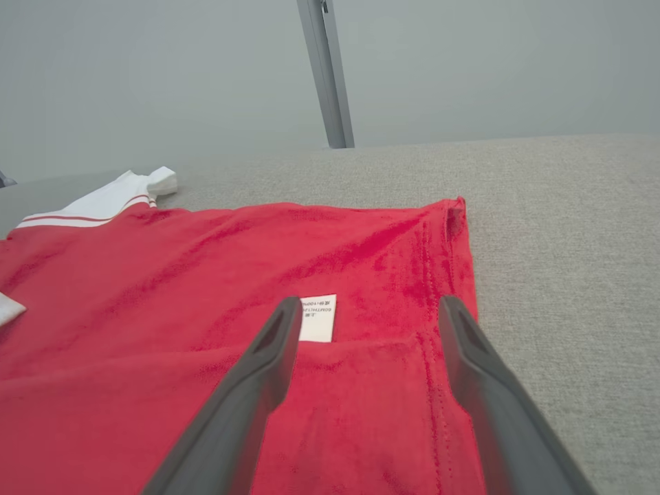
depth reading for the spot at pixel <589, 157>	11 in
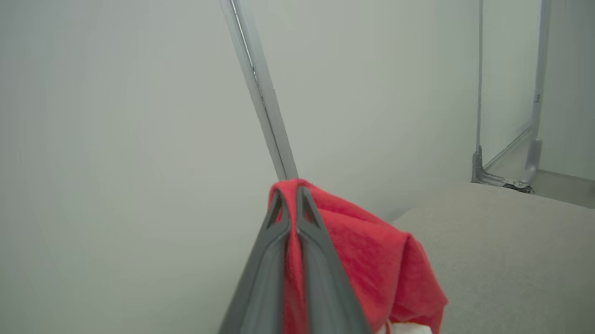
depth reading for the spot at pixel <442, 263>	19 in
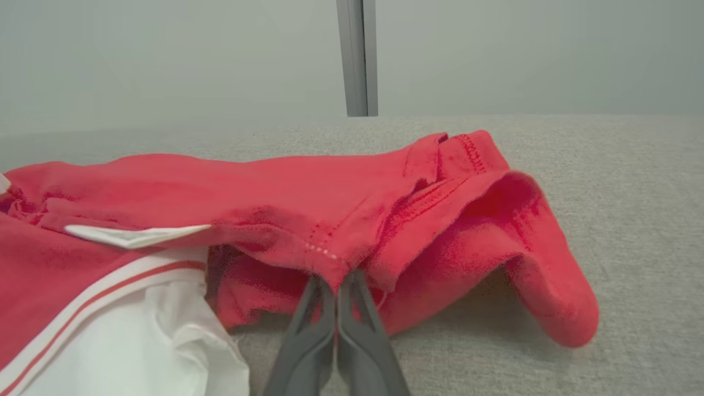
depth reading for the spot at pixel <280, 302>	5 in
